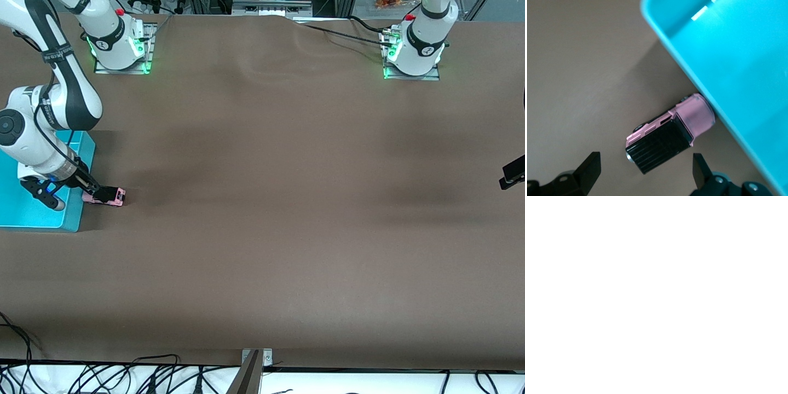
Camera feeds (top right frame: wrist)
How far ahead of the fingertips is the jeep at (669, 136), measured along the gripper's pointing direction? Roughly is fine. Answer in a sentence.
Along where the gripper points, the separation between its tips and the jeep at (669, 136) is 3 centimeters.
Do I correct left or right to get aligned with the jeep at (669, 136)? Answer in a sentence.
To grasp the jeep at (669, 136), the jaws have to slide right.
